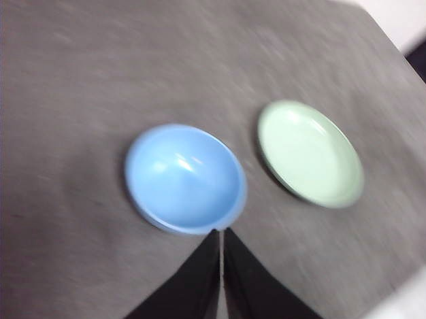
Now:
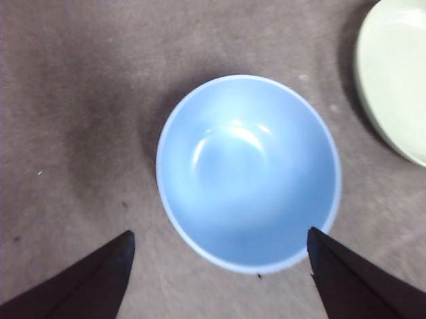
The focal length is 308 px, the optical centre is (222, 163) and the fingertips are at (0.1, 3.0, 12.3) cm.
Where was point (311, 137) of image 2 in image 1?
[227, 169]
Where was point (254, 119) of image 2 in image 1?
[191, 155]
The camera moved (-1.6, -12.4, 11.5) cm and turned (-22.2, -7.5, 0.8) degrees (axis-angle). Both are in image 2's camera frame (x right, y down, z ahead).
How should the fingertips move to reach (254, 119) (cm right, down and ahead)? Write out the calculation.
Match in image 1: (191, 155)
Lens distortion: small
With the camera's turn undone = (191, 155) rotated by (22.2, 7.5, -0.8) degrees = (230, 28)
Parallax in y = 28 - 119 = -91 px
Pixels from centre = 28 - 163 = -135 px
Depth = (focal length * move down - pixels from centre * move ahead) / parallax = (308 * (-12.4) - (-135) * 11.5) / (-91) = (-3819.2 - (-1552.5)) / (-91) = -2266.7 / (-91) = 24.9 cm
Right of the camera = (x - centre x) * depth / focal length = (254 - 222) * 24.9 / 308 = 2.6 cm
Down from the camera = (y - centre y) * depth / focal length = (119 - 163) * 24.9 / 308 = -3.6 cm
From the fingertips = (right, down, depth) - fingertips = (2.6, -3.6, 24.9) - (0.1, 3.0, 12.3) = (2.5, -6.6, 12.6) cm
Between the fingers? no
